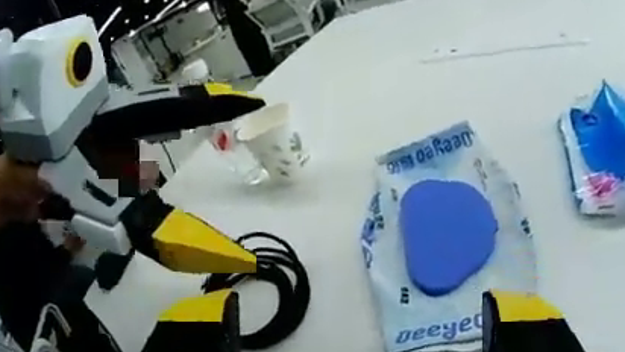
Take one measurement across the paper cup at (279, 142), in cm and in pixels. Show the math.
True size ≈ 5.6 cm
Opposite edges: (252, 154), (297, 135)
Size in the image = √((297 − 252)² + (154 − 135)²) = 49 px
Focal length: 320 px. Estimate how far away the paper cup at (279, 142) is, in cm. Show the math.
Distance from the camera = focal length × true size / size in the image = 320 × 5.6 / 49 = 36.6 cm
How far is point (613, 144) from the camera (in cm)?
22.0
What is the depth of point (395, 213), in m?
0.282
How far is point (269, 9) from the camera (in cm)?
267.6
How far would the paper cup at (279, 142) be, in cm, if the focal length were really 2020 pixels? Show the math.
Distance from the camera = focal length × true size / size in the image = 2020 × 5.6 / 49 = 230.9 cm
